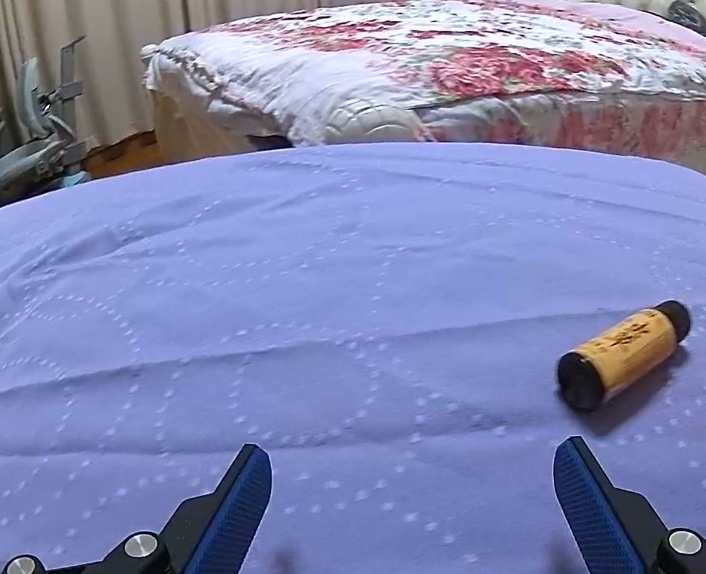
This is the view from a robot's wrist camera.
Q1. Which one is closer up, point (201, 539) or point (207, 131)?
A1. Point (201, 539).

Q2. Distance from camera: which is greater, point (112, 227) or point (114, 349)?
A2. Point (112, 227).

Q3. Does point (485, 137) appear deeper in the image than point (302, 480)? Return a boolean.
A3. True

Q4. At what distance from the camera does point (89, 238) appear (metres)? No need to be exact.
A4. Roughly 0.29 metres.

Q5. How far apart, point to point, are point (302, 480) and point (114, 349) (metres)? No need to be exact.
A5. Roughly 0.12 metres.

